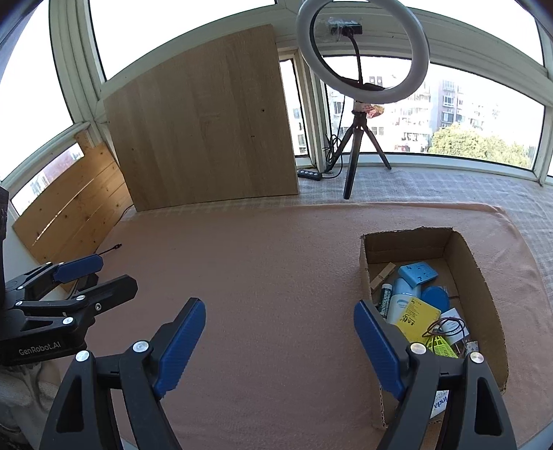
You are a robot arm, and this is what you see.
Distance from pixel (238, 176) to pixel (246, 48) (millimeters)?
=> 314 millimetres
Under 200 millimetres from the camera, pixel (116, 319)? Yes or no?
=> no
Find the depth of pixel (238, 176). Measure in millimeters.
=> 540 millimetres
